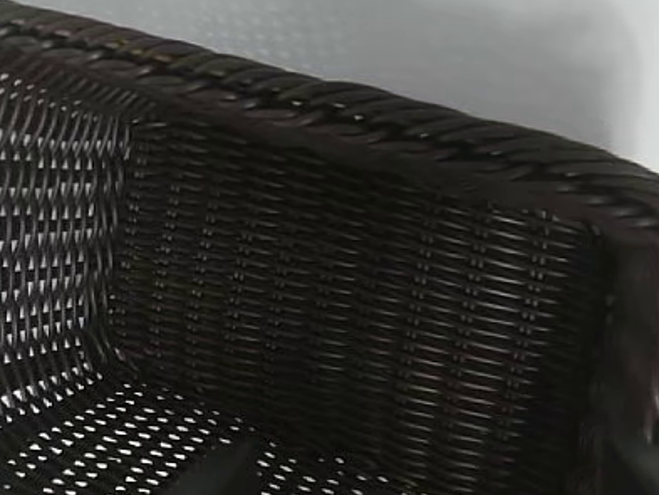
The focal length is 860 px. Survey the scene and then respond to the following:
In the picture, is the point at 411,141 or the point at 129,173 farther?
the point at 129,173

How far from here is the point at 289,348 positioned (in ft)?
1.133

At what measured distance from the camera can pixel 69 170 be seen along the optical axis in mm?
339

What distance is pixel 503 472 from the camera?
316mm

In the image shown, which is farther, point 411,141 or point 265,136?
point 265,136

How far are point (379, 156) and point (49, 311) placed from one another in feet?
0.578

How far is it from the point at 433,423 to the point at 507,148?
150 millimetres

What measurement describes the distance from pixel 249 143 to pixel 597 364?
0.157 m

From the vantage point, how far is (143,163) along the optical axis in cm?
36.0

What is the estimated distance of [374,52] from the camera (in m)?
0.326

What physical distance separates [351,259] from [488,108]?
77 millimetres

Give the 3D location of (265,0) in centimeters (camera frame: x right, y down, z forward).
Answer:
(-2.4, -9.5, 34.2)

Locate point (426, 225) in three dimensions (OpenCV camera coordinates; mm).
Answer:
(36, -8, 321)

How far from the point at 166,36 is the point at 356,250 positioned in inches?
4.63

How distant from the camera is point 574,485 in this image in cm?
29.7

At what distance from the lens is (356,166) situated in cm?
32.7

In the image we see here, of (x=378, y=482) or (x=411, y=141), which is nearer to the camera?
(x=411, y=141)

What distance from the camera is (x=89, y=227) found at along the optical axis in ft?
1.174

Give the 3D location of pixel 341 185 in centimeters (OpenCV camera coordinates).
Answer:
(0.5, -2.4, 33.2)

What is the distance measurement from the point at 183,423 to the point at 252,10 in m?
0.165

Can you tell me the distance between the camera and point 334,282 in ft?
1.102
